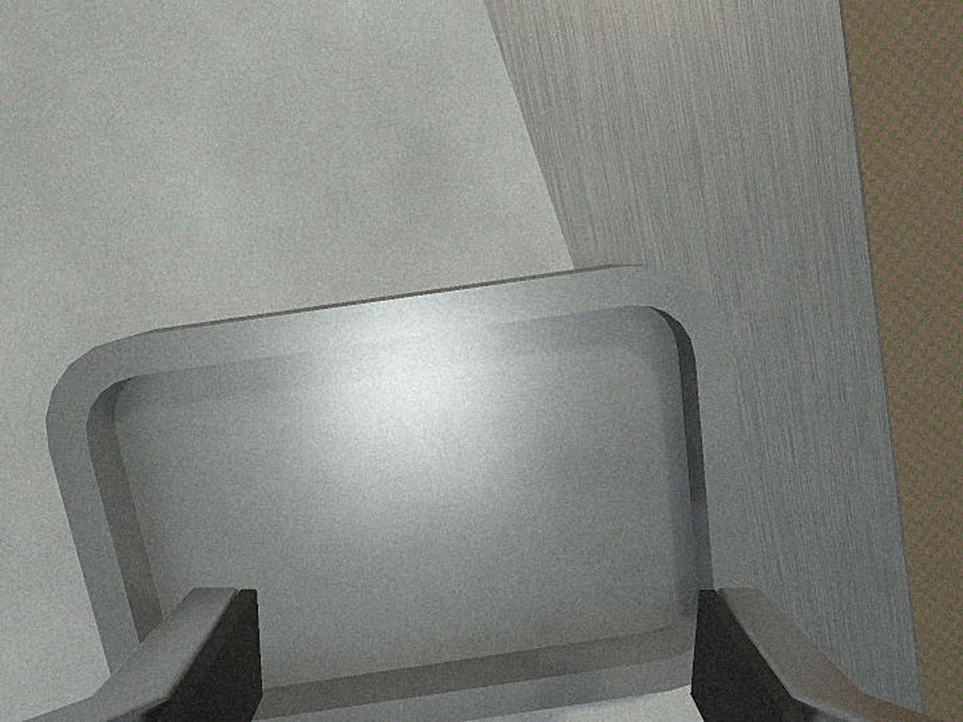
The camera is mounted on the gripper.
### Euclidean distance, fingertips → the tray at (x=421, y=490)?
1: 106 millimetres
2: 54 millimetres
2

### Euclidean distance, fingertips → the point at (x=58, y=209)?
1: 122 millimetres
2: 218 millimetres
1

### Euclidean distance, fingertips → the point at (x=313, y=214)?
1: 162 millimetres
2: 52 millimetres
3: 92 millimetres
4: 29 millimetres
3

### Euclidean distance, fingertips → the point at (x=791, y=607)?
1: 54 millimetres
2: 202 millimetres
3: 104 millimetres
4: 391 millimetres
3

